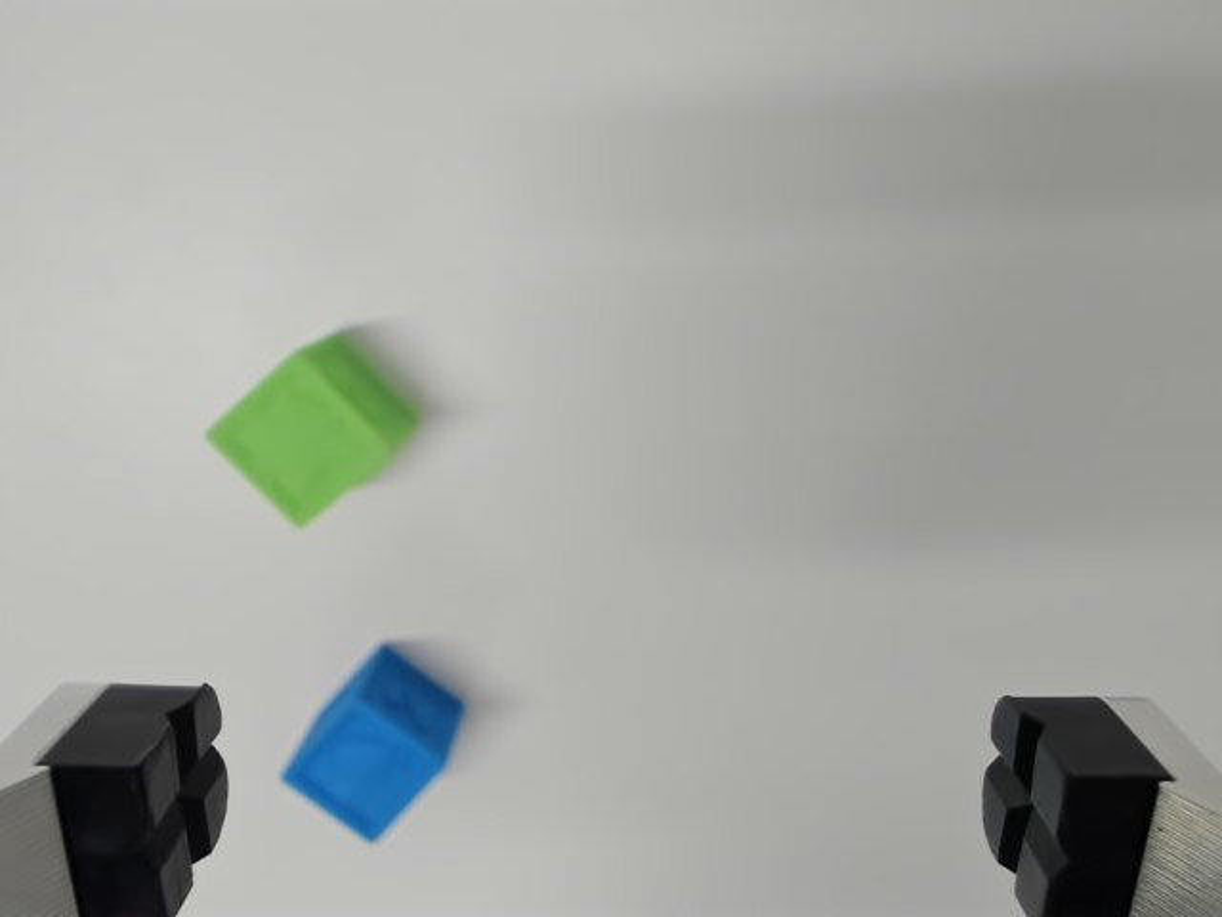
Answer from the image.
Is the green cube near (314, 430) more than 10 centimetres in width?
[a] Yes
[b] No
b

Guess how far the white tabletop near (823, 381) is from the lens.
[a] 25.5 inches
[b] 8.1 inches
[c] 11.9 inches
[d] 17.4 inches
d

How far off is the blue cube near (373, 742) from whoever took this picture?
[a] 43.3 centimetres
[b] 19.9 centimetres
a

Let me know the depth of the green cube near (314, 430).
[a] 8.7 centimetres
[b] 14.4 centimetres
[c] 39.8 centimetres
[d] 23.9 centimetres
c

